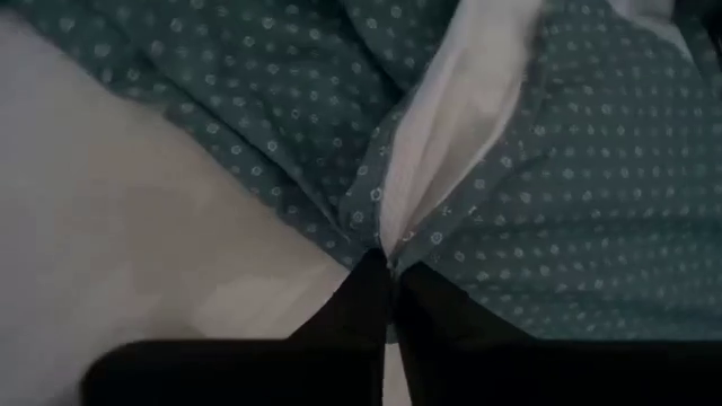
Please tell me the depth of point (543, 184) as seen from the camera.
15.5 centimetres
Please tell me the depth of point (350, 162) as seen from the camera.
14.4 centimetres
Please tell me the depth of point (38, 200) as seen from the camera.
12.3 centimetres
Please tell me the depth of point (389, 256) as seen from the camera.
10.4 centimetres
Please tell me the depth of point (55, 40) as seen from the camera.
12.0 centimetres
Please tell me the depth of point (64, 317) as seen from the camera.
12.9 centimetres
